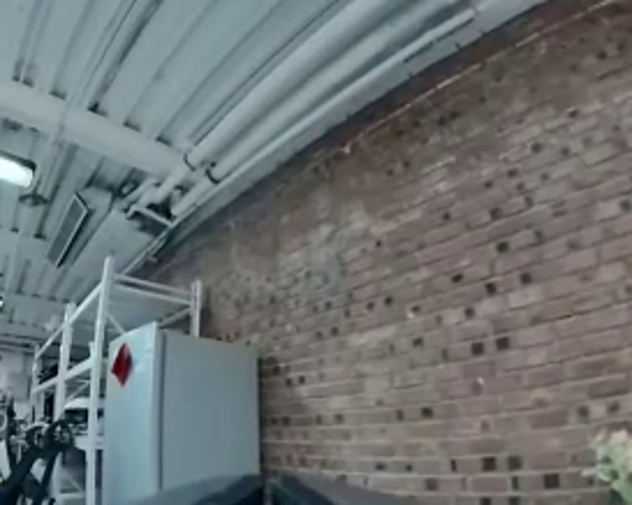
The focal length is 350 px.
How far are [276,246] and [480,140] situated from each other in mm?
1067

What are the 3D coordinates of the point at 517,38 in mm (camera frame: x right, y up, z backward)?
(822, 874, -1252)

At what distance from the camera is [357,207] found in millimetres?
1538

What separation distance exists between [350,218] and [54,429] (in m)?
1.920

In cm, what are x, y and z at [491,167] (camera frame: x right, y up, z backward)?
(62.2, 30.5, -119.2)

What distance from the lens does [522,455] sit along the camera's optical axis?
33.07 inches

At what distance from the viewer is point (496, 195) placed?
3.780 feet

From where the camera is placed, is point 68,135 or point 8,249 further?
point 8,249

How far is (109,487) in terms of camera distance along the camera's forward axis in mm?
1131

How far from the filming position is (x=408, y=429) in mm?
1083

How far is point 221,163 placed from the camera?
1891mm

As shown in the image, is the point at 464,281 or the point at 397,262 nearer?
the point at 464,281

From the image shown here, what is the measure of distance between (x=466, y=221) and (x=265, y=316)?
1.035 metres

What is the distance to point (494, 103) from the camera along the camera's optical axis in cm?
125.0

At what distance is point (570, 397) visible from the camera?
2.683ft

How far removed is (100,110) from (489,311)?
2.290m

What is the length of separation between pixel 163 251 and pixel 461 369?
8.245 ft

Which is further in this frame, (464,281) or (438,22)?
(438,22)

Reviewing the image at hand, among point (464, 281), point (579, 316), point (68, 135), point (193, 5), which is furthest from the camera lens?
point (68, 135)

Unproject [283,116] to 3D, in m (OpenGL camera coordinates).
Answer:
(-0.146, 0.654, -1.646)

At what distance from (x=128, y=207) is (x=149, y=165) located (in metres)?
0.402

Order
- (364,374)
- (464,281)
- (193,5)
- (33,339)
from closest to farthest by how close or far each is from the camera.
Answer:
(464,281) < (364,374) < (193,5) < (33,339)

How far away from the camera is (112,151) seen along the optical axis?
192.6cm
